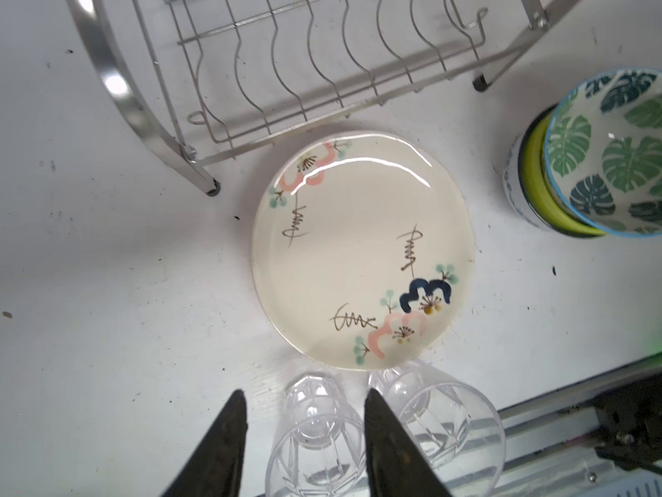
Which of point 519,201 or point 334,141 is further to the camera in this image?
point 519,201

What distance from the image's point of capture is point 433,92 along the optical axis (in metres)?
0.31

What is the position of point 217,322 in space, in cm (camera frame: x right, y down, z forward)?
(-11.3, 6.7, 26.7)

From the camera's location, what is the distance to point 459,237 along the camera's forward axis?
0.874 ft

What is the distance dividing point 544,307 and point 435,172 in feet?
0.63

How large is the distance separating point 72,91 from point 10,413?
0.959 feet

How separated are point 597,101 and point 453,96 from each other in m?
0.12

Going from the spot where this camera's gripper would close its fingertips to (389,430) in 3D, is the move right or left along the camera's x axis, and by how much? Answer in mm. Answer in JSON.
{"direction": "right", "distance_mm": 26}

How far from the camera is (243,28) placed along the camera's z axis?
0.911ft

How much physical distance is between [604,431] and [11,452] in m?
0.58

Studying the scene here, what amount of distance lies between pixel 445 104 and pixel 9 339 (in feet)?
1.60

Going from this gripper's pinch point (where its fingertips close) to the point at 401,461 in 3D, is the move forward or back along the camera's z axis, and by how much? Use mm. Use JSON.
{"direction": "back", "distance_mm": 27}

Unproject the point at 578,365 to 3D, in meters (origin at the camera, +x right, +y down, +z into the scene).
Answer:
(0.261, 0.116, 0.328)

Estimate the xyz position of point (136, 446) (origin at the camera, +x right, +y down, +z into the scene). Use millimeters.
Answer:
(-185, 175, 251)

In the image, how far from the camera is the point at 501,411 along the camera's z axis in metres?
0.32

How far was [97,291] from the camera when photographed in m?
0.25

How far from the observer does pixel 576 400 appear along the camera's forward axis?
326 millimetres

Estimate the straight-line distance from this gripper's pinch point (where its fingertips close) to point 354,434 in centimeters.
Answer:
22.8

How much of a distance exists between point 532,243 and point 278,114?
30.1 centimetres

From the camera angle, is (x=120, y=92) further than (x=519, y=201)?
No

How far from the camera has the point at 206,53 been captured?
0.27 metres

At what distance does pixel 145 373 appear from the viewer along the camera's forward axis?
25.4 cm

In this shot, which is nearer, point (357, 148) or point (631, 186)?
point (357, 148)

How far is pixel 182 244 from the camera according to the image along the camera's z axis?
0.26 m

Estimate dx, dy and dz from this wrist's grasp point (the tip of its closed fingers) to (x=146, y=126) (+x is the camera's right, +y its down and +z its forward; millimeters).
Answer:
(-95, -114, 53)
